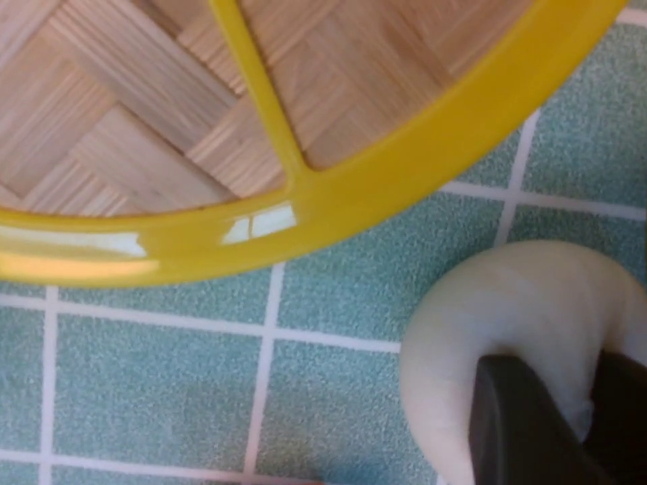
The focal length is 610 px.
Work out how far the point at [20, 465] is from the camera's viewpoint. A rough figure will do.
143 mm

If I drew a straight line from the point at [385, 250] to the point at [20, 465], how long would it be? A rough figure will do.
100 mm

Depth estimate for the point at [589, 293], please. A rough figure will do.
116 mm

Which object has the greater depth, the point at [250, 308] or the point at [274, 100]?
the point at [250, 308]

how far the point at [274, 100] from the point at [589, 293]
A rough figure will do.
68 mm

